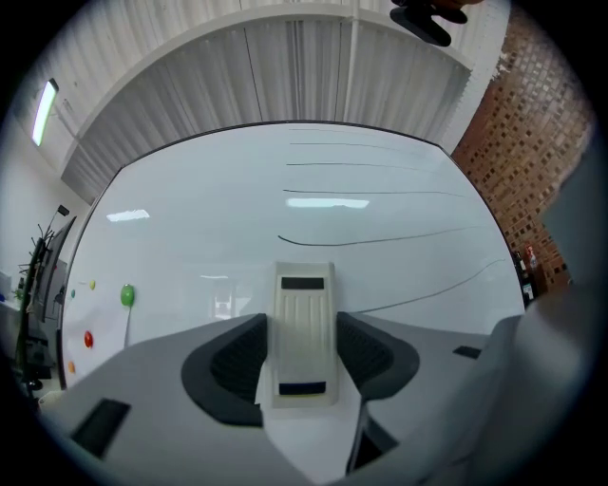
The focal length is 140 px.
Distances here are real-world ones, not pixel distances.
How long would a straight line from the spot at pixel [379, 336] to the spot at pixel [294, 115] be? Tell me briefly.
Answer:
roughly 201.1 cm
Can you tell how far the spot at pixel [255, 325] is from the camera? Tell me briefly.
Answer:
Roughly 9.2 cm from the viewpoint.
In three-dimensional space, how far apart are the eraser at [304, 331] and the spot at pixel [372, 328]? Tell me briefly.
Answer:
About 5.3 cm, straight-line.
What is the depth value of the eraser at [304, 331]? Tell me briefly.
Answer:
Somewhere near 10.3 cm.
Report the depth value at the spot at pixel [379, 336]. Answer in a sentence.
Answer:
It's roughly 6.8 cm from the lens.
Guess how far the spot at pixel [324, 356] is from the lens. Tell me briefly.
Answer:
9.5 cm.
